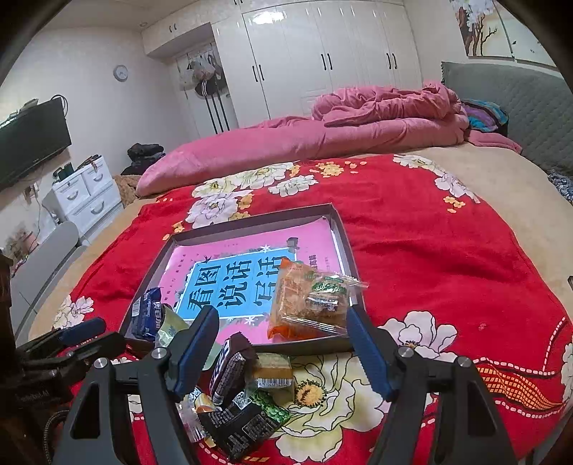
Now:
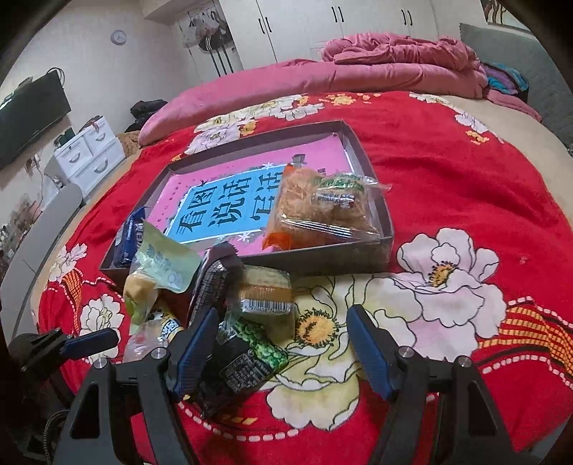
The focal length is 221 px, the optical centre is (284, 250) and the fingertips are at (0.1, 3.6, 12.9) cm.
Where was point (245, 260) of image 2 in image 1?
[256, 349]
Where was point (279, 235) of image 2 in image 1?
[281, 327]
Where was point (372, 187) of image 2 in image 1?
[354, 286]
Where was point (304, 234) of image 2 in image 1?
[300, 327]
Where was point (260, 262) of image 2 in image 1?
[267, 349]
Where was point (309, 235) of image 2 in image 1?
[304, 329]
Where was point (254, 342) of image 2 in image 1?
[264, 406]
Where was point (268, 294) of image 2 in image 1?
[275, 373]
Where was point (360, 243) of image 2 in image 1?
[342, 336]
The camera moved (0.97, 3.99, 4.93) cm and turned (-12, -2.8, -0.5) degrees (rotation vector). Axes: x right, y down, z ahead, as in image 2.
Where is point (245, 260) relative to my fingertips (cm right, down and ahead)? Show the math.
In image 1: (256, 349)
Lens distortion: too large to triangulate
Depth by eye ~ 14.8 cm
Right of the camera = (x - centre x) * depth / focal length = (245 - 284) * 14.8 / 221 = -2.6 cm
Down from the camera = (y - centre y) * depth / focal length = (260 - 250) * 14.8 / 221 = 0.7 cm
Offset = (right, down, depth) - fingertips = (-2.6, 0.7, 14.8) - (0.1, 3.6, 12.9) = (-2.7, -2.9, 1.9) cm
Would the fingertips close on that exact spot? no
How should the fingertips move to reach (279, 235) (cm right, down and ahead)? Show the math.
In image 1: (281, 327)
Lens distortion: too large to triangulate
Depth by eye ~ 15.5 cm
Right of the camera = (x - centre x) * depth / focal length = (279 - 284) * 15.5 / 221 = -0.4 cm
Down from the camera = (y - centre y) * depth / focal length = (235 - 250) * 15.5 / 221 = -1.1 cm
Offset = (right, down, depth) - fingertips = (-0.4, -1.1, 15.5) - (0.1, 3.6, 12.9) = (-0.5, -4.7, 2.6) cm
Would the fingertips close on that exact spot? no
